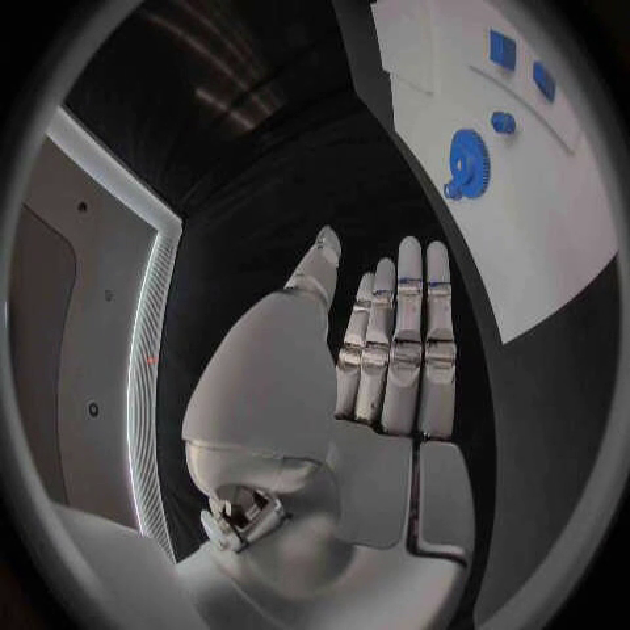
Prompt: What's the camera's distance to the spot at pixel (473, 229) (centimeters)?
Response: 16.0 centimetres.

